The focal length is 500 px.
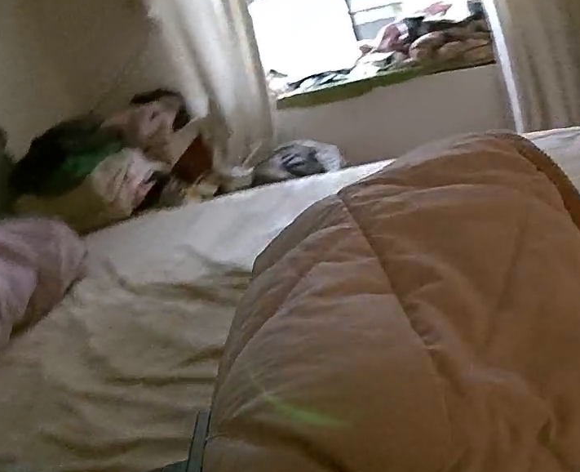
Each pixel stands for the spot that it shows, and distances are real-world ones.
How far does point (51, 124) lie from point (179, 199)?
1.060 metres

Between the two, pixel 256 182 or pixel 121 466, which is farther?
pixel 256 182

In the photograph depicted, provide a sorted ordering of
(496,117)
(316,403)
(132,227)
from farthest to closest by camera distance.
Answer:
(496,117)
(132,227)
(316,403)

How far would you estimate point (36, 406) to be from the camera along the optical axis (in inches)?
26.23

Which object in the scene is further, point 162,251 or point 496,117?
point 496,117

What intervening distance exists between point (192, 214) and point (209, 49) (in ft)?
3.864

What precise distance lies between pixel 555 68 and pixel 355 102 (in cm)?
106.9

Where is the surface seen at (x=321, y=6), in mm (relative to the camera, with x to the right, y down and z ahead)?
(222, -1470, 2959)

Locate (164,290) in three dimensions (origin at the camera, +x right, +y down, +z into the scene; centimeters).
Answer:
(-25.2, 10.7, 98.2)

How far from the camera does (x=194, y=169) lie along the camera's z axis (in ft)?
7.326

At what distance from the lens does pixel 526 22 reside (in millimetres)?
2098

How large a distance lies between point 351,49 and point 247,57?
0.821 m

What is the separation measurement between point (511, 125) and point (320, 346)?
2643mm

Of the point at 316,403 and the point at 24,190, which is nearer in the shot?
the point at 316,403

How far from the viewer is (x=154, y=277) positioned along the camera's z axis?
1.084m

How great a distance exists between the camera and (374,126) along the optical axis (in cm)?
255.7

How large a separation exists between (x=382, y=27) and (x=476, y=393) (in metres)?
3.183

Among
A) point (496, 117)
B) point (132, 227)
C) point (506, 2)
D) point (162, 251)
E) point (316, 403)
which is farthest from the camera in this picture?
point (496, 117)

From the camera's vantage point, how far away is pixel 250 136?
245.5cm

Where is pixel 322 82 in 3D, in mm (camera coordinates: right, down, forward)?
(183, -828, 2621)

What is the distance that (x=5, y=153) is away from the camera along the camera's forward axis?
1.859 meters

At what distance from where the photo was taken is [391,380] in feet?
0.289

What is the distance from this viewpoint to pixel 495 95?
237.5cm
